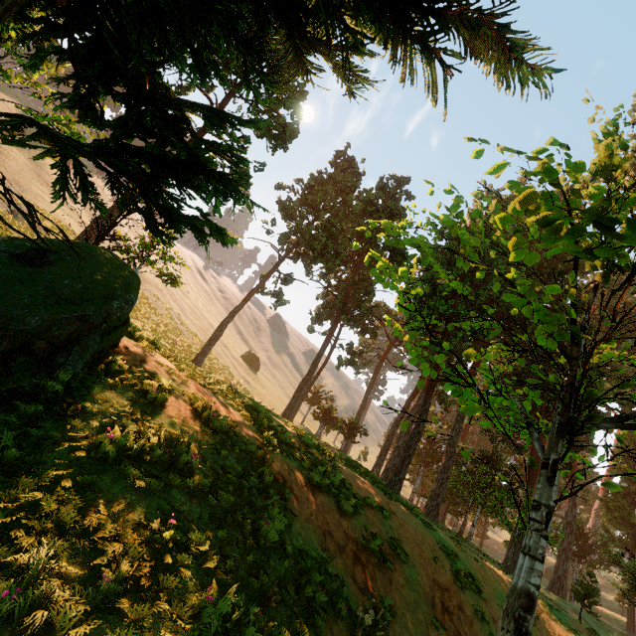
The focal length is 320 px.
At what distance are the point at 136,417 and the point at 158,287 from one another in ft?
115

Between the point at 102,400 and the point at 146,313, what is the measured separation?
80.2 ft

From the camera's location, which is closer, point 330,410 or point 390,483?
point 390,483

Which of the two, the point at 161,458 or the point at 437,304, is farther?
the point at 437,304

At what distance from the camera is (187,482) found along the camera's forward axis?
223 inches

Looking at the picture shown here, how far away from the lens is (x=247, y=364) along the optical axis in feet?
176

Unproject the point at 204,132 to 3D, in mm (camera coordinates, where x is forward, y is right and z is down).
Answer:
(22281, -7973, -12986)

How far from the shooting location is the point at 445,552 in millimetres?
12570

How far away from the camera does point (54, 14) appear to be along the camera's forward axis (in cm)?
390

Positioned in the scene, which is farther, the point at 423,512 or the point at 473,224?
the point at 423,512

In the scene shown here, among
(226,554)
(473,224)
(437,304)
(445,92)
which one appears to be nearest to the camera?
(445,92)

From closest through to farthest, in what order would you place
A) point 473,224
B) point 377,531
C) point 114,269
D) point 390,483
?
point 114,269
point 473,224
point 377,531
point 390,483

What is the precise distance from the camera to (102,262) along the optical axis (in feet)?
25.2

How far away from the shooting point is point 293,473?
9914 millimetres

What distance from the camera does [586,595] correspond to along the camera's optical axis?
23.1 metres

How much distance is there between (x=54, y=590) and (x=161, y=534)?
1.28 meters

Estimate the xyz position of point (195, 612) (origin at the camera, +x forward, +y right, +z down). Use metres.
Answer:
(3.98, -1.53, 3.68)

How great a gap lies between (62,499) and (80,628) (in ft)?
5.69

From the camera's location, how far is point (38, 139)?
3689 mm

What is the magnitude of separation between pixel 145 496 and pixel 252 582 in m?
2.24

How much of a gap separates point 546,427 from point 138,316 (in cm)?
2688

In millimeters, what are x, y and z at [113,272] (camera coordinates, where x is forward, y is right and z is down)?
(7582, -4869, -1078)

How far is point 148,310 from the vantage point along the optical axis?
95.4 feet
